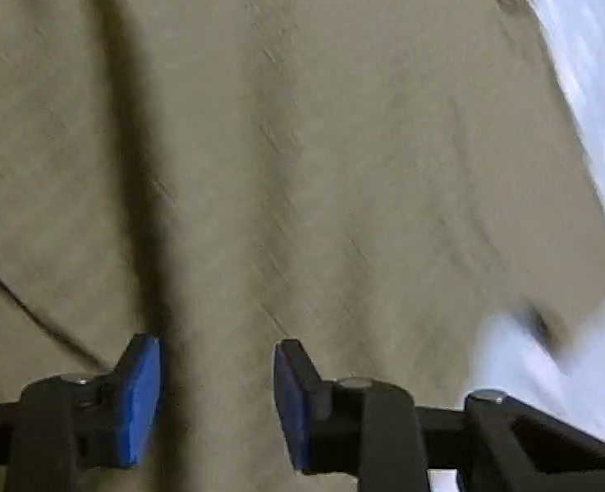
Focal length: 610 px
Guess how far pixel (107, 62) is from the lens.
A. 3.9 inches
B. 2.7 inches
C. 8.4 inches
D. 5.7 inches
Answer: C
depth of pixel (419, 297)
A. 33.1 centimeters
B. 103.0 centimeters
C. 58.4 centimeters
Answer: A
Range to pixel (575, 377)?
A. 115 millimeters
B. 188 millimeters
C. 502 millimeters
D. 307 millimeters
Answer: C
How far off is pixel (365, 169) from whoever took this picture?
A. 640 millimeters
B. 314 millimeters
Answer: B
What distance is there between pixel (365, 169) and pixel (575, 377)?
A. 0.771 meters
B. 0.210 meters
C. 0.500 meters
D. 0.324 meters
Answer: D
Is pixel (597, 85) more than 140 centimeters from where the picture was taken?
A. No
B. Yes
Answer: A
